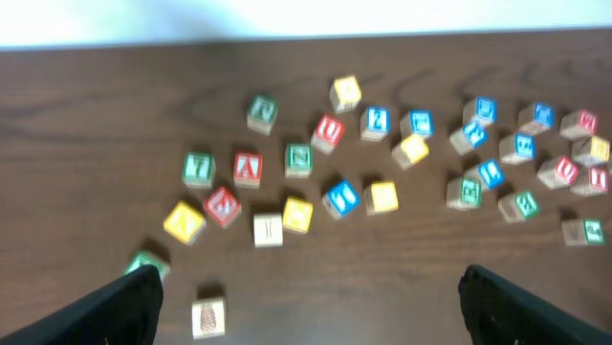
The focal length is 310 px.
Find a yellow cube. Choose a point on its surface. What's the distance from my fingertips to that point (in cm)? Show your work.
Where the fingertips would meet: at (305, 283), depth ~ 9.5 cm
Yellow cube: at (298, 207), depth ~ 34.8 cm
Ahead = object depth - fingertip depth = 34.8 - 9.5 = 25.3 cm
Right of the fingertips ~ -1.0 cm
Down from the fingertips ~ 0.5 cm
Total distance = sqrt(ahead**2 + right**2 + down**2) = sqrt(25.3**2 + (-1.0)**2 + 0.5**2) = 25.3 cm
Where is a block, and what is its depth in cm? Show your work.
Location: (185, 221)
Edge pixels: (170, 213), (199, 233)
Span in the image = sqrt((199 - 170)**2 + (233 - 213)**2) = 35 px
Actual span ~ 3.6 cm
Depth = focal length * actual span / span in the image = 310 * 3.6 / 35 = 31.9 cm
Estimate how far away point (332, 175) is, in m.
0.40
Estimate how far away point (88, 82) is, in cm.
37.3
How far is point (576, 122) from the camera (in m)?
0.46
